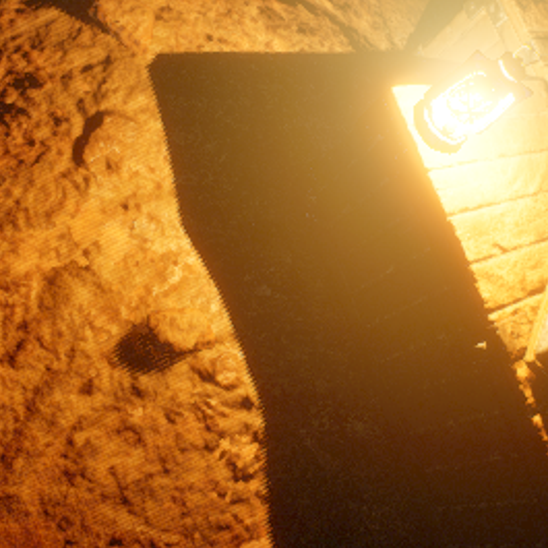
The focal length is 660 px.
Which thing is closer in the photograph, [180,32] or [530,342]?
[530,342]

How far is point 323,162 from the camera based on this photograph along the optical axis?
2.89 metres

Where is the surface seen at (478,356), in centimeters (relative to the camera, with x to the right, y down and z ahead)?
(75, 30, 233)

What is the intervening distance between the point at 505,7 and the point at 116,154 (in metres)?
1.96

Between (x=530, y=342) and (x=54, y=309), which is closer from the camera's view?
(x=530, y=342)

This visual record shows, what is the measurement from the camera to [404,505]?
2.96m

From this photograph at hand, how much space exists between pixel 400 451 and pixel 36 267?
5.41 ft

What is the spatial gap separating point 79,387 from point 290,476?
88 centimetres

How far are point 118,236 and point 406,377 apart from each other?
1.30 m

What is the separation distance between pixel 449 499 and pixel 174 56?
2.26m

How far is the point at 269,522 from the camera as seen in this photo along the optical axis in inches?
105

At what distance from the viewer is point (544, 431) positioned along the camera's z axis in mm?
2187

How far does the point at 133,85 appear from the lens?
2892mm

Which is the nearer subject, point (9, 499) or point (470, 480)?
point (9, 499)

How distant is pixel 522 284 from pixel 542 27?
4.87 ft

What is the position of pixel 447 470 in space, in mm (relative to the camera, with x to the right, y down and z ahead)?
(720, 797, 2672)

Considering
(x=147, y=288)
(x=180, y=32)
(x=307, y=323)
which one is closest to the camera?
(x=147, y=288)

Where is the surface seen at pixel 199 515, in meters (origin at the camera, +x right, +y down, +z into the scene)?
(-0.26, 0.90, 2.61)

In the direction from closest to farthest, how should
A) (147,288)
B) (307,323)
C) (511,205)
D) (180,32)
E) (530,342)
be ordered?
(530,342), (511,205), (147,288), (307,323), (180,32)

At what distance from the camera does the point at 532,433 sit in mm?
2212

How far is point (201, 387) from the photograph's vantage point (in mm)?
2635

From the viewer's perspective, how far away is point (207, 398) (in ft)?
8.71

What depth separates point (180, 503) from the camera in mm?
2582
